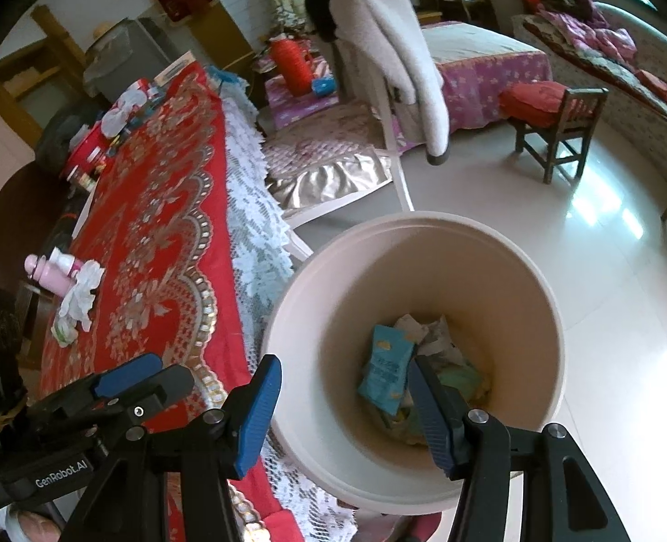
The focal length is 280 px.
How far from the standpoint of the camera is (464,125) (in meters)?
1.201

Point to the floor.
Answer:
(611,241)

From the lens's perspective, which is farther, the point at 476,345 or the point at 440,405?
the point at 476,345

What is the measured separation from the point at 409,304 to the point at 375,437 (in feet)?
0.654

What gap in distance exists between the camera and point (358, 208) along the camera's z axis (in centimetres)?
121.7

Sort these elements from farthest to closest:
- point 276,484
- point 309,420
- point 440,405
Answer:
point 309,420 > point 276,484 > point 440,405

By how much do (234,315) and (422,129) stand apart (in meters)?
0.622

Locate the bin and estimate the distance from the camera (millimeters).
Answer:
(411, 286), 358 millimeters

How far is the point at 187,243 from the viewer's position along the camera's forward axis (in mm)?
306

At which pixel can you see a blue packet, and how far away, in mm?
(386, 373), 370 mm

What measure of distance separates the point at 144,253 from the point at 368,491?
0.409 meters

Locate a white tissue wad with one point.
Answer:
[81,300]

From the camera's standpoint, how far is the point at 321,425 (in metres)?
0.267

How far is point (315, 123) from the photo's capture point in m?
0.870

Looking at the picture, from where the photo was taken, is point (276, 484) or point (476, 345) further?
point (476, 345)

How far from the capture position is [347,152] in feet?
2.420

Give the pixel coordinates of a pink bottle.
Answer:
(51,270)

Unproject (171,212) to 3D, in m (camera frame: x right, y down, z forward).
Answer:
(-0.242, -0.092, 0.368)

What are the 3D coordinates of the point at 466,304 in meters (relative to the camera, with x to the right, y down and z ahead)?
(0.169, 0.040, 0.328)

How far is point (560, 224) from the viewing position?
863 millimetres

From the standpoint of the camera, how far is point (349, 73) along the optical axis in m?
0.780

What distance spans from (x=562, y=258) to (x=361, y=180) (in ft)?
2.652
